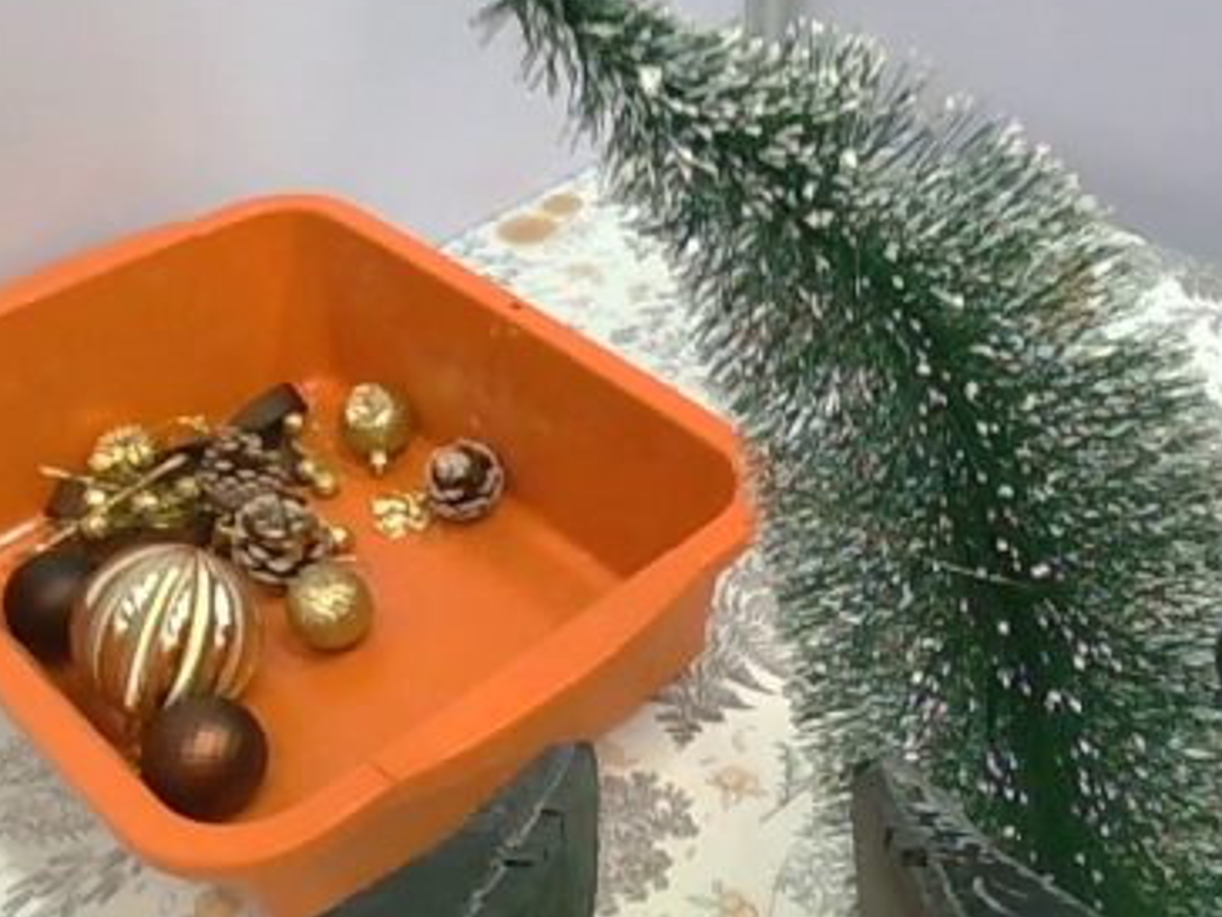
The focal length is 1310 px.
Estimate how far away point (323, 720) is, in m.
0.57
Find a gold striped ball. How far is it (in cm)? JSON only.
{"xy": [169, 623], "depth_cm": 52.9}
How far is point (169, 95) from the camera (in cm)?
67.7
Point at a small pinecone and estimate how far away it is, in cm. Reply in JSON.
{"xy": [273, 532], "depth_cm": 60.2}
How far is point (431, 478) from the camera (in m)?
0.65
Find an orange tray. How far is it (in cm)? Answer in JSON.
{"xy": [85, 347], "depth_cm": 65.0}
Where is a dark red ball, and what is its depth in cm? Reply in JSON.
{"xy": [206, 747], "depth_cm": 50.9}
